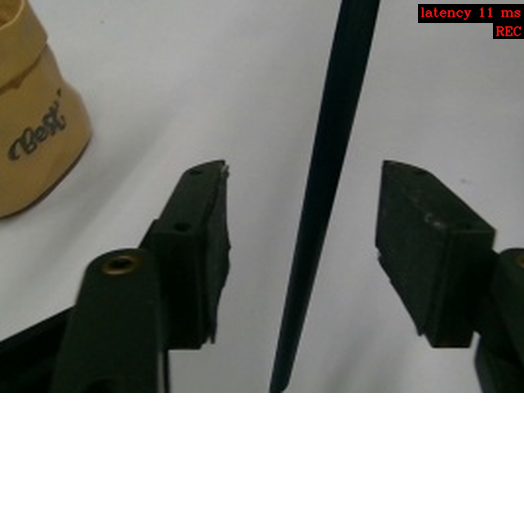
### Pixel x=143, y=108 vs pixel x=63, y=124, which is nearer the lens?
pixel x=63, y=124

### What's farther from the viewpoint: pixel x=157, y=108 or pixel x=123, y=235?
pixel x=157, y=108

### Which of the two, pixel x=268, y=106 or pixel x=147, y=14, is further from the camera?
pixel x=147, y=14

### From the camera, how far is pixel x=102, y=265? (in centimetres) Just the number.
7.5

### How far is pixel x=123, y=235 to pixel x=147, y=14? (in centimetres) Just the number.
20.8

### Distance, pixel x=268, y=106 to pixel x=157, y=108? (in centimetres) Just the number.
6.6

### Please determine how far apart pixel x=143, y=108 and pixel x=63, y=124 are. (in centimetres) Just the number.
5.6

